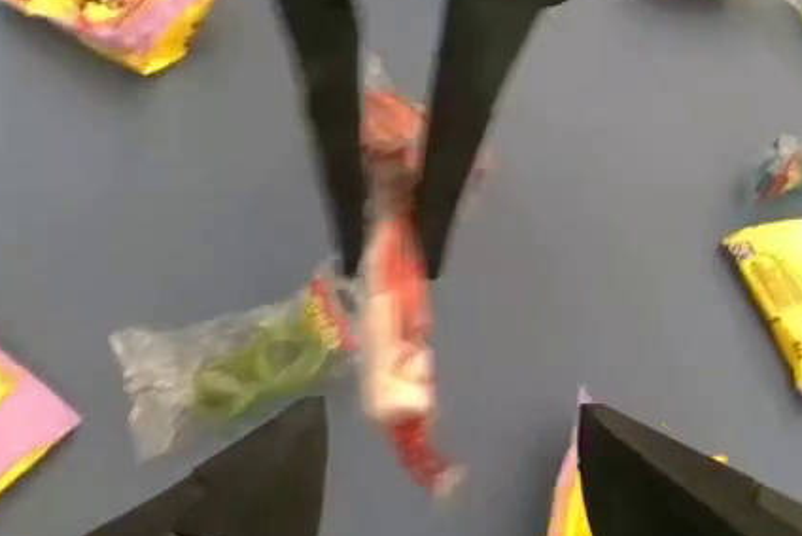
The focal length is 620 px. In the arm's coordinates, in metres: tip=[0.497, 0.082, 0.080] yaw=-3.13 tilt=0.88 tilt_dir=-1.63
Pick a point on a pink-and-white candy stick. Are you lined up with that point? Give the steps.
Pink-and-white candy stick: at (394, 322)
Spot straight below the gripper: (413, 515)
Offset right in the image ≈ -0.013 m
Offset up in the image ≈ 0.015 m
Image right, in the arm's axes = (cos(yaw), sin(yaw)) = (cos(-3.13), sin(-3.13)) = (-1.000, -0.012)
Image up, in the arm's axes = (-sin(yaw), cos(yaw)) = (0.012, -1.000)
Move = offset right × image right + offset up × image up = -0.013 × (-1.000, -0.012) + 0.015 × (0.012, -1.000) = (0.013, -0.015) m
Goal = tip + move = (0.497, 0.082) + (0.013, -0.015) = (0.510, 0.067) m
Distance to move = √(0.013² + (-0.015)²) = 0.01985 m
Lined up (within 0.02 m)? 0.01985 < 0.02, so yes
